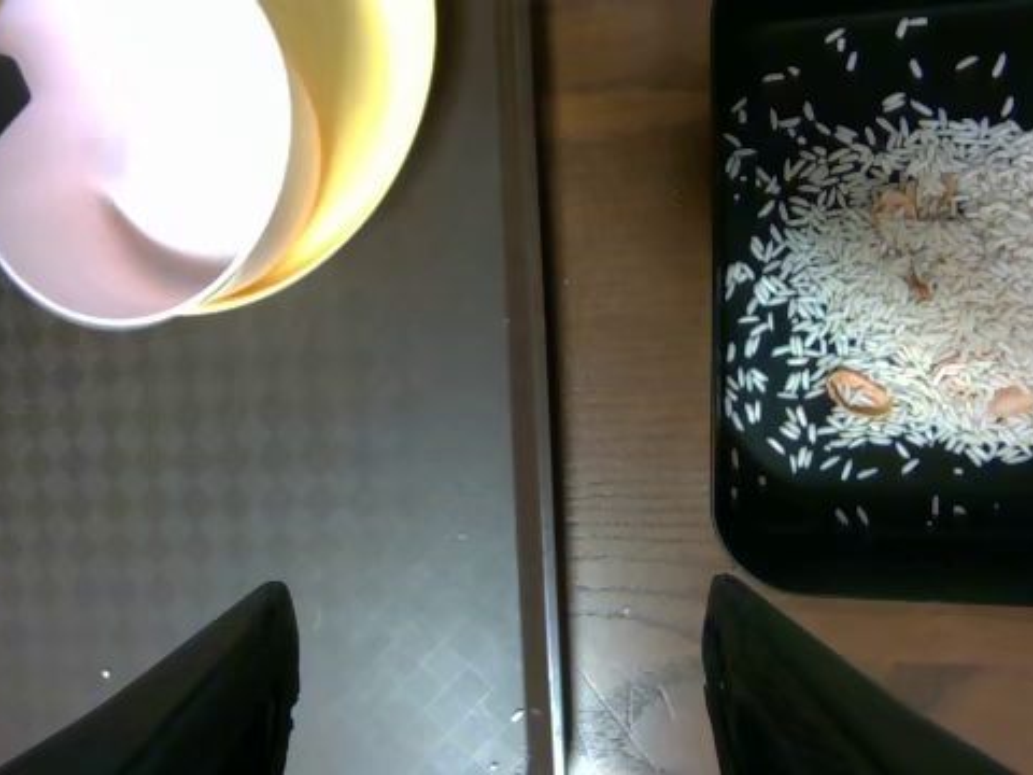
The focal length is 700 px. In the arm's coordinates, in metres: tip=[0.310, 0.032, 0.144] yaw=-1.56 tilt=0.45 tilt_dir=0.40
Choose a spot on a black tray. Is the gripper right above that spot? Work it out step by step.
Black tray: at (988, 556)
Where the gripper would land: (566, 480)
Error right in the image: about 0.133 m
Error up in the image: about -0.018 m
Image right, in the arm's axes = (cos(yaw), sin(yaw)) = (cos(-1.56), sin(-1.56)) = (0.011, -1.000)
Image up, in the arm's axes = (-sin(yaw), cos(yaw)) = (1.000, 0.011)
Move = error right * image right + error up * image up = 0.133 * (0.011, -1.000) + (-0.018) * (1.000, 0.011) = (-0.017, -0.133) m
Target = tip + move = (0.310, 0.032) + (-0.017, -0.133) = (0.293, -0.101) m
Length of the move = sqrt((-0.017)^2 + (-0.133)^2) = 0.134 m
Lined up (within 0.02 m)? 0.134 >= 0.02, so no
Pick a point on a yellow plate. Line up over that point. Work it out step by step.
Yellow plate: at (356, 41)
Where the gripper would land: (566, 480)
Error right in the image: about -0.073 m
Error up in the image: about 0.153 m
Image right, in the arm's axes = (cos(yaw), sin(yaw)) = (cos(-1.56), sin(-1.56)) = (0.011, -1.000)
Image up, in the arm's axes = (-sin(yaw), cos(yaw)) = (1.000, 0.011)
Move = error right * image right + error up * image up = -0.073 * (0.011, -1.000) + 0.153 * (1.000, 0.011) = (0.152, 0.075) m
Target = tip + move = (0.310, 0.032) + (0.152, 0.075) = (0.462, 0.107) m
Length of the move = sqrt(0.152^2 + 0.075^2) = 0.169 m
Already lined up (within 0.02 m)? 0.169 >= 0.02, so no
